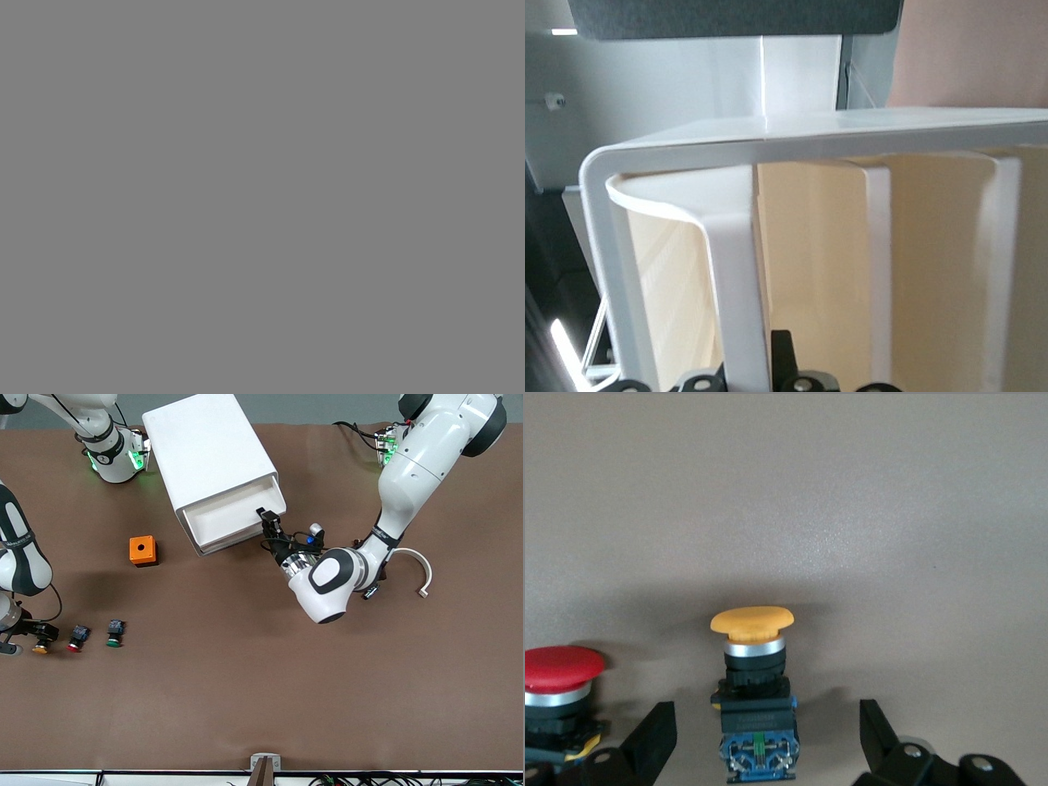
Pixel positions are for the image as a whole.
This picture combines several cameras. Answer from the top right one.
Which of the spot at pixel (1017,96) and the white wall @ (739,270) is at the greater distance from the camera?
spot at pixel (1017,96)
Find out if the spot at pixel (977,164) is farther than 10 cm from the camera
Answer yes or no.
Yes
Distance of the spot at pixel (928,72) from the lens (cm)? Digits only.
52
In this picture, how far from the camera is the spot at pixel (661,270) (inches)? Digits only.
10
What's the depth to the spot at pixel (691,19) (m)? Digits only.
2.47
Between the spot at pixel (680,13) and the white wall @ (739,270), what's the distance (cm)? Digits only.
262
